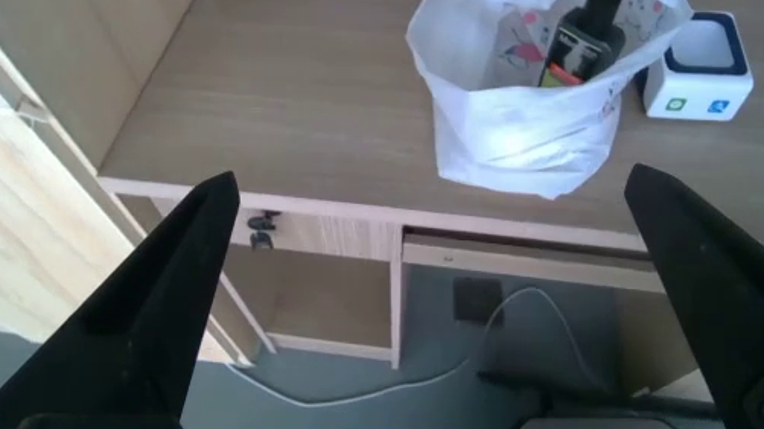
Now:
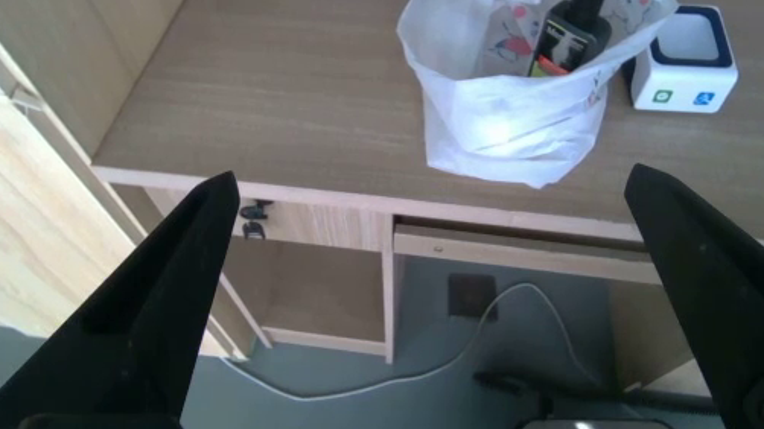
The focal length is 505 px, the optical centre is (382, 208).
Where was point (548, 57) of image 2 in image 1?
[560, 64]
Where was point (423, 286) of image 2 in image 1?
[431, 295]
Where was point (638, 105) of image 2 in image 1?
[651, 113]
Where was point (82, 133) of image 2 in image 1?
[88, 144]
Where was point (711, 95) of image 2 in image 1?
[725, 103]
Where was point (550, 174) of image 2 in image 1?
[563, 185]
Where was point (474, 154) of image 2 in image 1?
[486, 165]
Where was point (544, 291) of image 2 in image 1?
[550, 295]
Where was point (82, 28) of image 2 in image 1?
[88, 37]
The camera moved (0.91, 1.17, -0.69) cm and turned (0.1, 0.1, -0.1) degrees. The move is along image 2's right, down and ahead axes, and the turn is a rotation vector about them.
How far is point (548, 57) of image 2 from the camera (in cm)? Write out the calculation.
In image 1: (560, 64)
Lens distortion: small
With the camera's turn undone = (560, 64) rotated by (-0.1, -0.1, 0.1) degrees = (559, 65)
Parallax in x = 559 - 548 = 11 px
Pixels from centre = 559 - 382 = 177 px
Depth = (focal length · move right - pixels from centre · move ahead) / parallax = (505 · 0.91 - 177 · (-0.69)) / 11 = (459.55 - (-122.13)) / 11 = 581.68 / 11 = 52.9 cm
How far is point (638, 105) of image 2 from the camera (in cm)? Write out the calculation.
In image 1: (651, 113)
Lens distortion: small
With the camera's turn undone = (651, 113) rotated by (-0.1, -0.1, 0.1) degrees = (650, 114)
Parallax in x = 650 - 638 = 12 px
Pixels from centre = 650 - 382 = 268 px
Depth = (focal length · move right - pixels from centre · move ahead) / parallax = (505 · 0.91 - 268 · (-0.69)) / 12 = (459.55 - (-184.92)) / 12 = 644.47 / 12 = 53.7 cm
